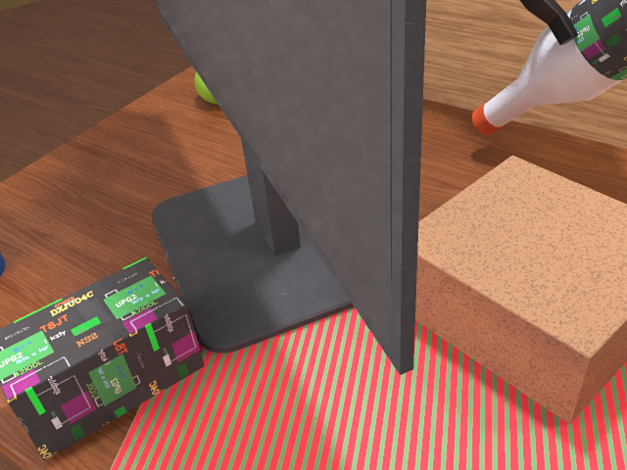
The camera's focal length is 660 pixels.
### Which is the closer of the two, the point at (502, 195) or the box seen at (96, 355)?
box seen at (96, 355)

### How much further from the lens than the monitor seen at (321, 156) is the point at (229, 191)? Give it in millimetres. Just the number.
335

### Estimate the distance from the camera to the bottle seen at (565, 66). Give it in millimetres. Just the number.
554

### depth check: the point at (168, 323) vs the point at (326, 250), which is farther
point at (168, 323)

